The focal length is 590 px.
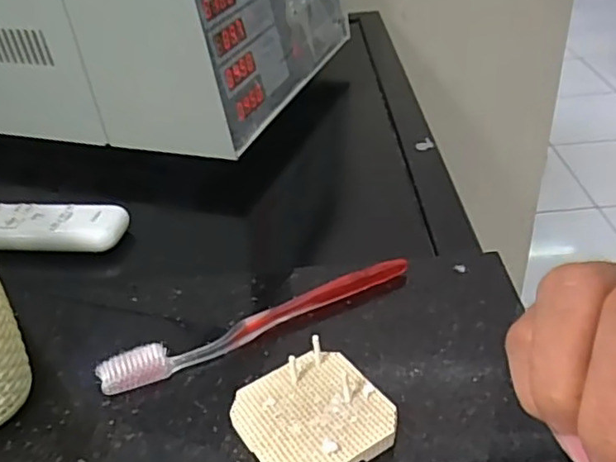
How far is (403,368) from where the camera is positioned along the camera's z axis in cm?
30.4

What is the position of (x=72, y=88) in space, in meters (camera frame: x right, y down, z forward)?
(-0.202, -0.120, 0.516)

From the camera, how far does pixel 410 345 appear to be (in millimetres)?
318

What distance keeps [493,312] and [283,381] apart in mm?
128

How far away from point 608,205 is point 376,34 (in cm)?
120.6

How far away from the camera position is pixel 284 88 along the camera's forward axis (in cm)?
58.2

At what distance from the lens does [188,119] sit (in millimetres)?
498

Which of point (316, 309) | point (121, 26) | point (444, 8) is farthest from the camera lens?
point (444, 8)

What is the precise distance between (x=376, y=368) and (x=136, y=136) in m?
0.33

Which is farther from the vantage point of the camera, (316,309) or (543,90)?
(543,90)

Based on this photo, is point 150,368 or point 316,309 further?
point 316,309

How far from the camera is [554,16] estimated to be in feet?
3.75

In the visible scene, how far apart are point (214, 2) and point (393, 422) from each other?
1.186 ft

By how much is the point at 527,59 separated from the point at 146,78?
962 mm

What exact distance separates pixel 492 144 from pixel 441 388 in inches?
45.21

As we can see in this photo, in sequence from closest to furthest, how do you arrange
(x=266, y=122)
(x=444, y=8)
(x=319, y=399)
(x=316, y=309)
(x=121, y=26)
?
(x=319, y=399)
(x=316, y=309)
(x=121, y=26)
(x=266, y=122)
(x=444, y=8)

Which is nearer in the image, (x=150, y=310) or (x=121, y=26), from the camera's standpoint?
(x=150, y=310)

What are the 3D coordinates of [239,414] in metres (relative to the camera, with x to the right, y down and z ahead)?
(-0.033, 0.090, 0.278)

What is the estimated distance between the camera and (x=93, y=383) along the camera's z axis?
314mm

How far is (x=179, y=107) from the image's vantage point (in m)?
0.49

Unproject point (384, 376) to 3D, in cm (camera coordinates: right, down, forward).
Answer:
(3.9, 7.6, 30.0)

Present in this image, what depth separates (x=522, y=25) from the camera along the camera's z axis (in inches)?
45.37

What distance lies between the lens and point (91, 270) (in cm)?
45.7
